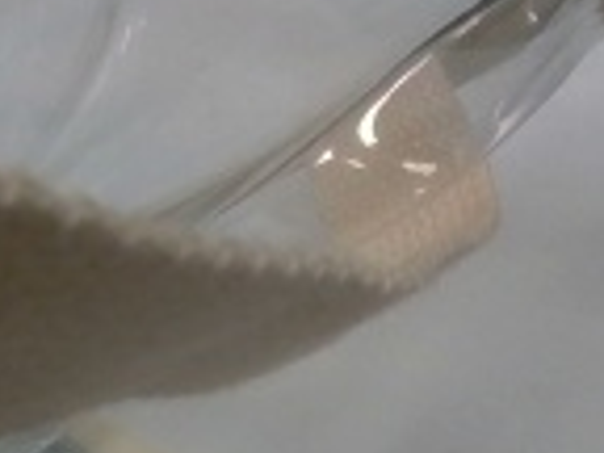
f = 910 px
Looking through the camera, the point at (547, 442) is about 24.5 cm away.
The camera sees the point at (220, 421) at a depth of 21.9 cm.
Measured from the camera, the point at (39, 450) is 18.4 cm away.
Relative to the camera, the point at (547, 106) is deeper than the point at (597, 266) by 12.6 cm.
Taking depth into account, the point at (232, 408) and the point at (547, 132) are 26.0 cm apart.
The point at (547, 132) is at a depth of 43.4 cm.
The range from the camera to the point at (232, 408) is 22.4 cm.
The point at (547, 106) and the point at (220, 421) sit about 29.7 cm from each other.
